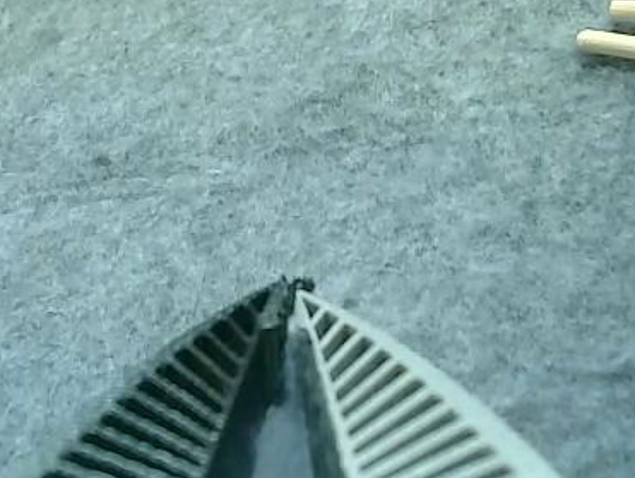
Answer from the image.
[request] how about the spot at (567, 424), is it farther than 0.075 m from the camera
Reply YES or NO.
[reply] YES
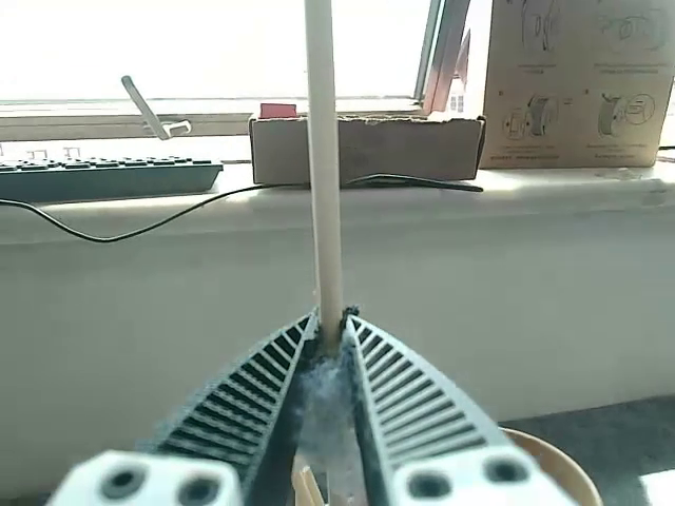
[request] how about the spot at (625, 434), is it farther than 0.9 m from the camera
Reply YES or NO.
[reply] NO
